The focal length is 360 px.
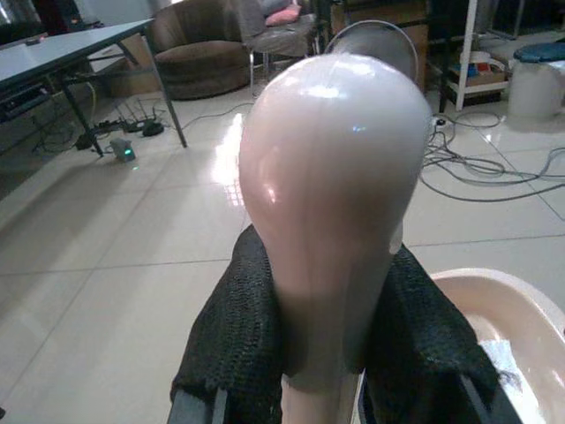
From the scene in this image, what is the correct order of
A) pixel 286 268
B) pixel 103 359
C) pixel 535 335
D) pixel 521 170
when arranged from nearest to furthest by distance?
pixel 286 268 < pixel 535 335 < pixel 103 359 < pixel 521 170

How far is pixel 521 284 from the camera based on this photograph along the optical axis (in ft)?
1.524

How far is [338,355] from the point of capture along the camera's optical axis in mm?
71

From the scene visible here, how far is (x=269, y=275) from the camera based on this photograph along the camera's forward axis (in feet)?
0.218

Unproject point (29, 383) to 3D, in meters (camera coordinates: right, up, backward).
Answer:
(-0.641, -0.432, -0.902)

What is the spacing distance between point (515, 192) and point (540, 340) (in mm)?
870

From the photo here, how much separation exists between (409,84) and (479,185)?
1311 mm

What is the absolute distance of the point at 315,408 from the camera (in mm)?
89

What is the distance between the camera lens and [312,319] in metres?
0.062

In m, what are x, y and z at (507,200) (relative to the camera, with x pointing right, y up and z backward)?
(0.704, 0.036, -1.137)

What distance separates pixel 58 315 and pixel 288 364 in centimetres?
122.8

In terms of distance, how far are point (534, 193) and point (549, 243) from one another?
240mm

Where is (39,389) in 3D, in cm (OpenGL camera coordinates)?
(-60.5, -43.9, -88.5)

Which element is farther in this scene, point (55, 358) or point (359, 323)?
point (55, 358)

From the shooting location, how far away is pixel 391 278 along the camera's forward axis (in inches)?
2.82

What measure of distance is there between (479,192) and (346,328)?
129.5cm

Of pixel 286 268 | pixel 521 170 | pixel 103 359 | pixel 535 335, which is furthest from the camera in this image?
pixel 521 170

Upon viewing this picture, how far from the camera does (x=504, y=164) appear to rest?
1.286 metres

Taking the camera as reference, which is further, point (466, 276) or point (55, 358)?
point (55, 358)

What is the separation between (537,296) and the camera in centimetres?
45.0

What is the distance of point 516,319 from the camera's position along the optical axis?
0.470m

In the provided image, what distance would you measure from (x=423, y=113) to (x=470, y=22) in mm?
1745
